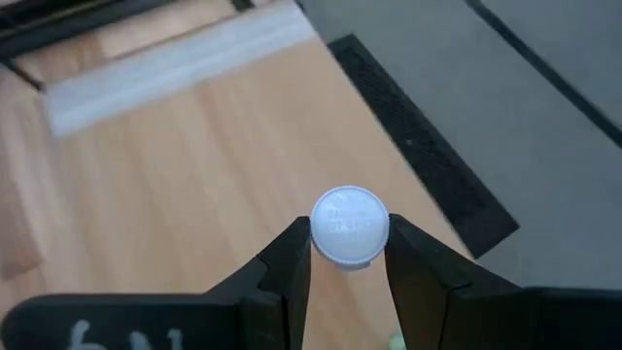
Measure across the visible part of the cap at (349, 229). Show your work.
Actual span: about 2.7 cm
Opposite edges: (349, 186), (349, 269)
Apparent span = 269 - 186 = 83 px
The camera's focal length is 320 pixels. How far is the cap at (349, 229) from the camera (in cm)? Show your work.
Distance from the camera = focal length * actual span / apparent span = 320 * 2.7 / 83 = 10.4 cm
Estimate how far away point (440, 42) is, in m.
1.520
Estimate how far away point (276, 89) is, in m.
0.221
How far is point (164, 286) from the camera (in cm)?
17.1
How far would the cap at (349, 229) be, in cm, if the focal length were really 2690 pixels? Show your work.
Distance from the camera = focal length * actual span / apparent span = 2690 * 2.7 / 83 = 87.5 cm
